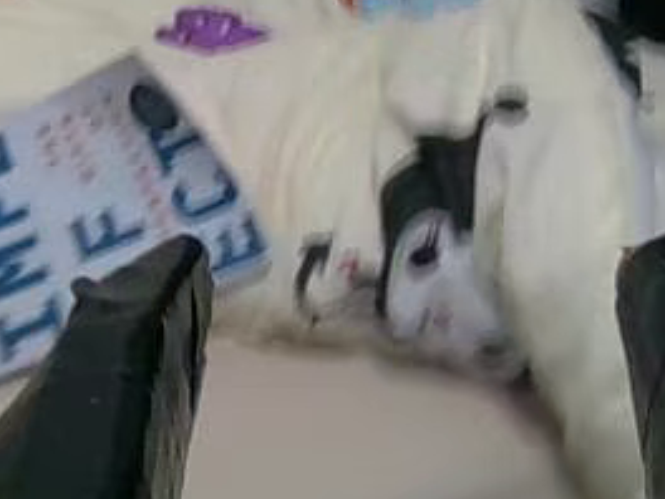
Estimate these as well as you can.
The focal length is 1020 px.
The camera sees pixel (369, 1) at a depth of 0.840 meters.
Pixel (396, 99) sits 0.563 meters from the camera.
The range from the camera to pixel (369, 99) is 0.624 meters.
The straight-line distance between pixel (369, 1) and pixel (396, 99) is 0.303 meters.
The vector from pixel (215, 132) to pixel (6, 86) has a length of 0.193 meters.
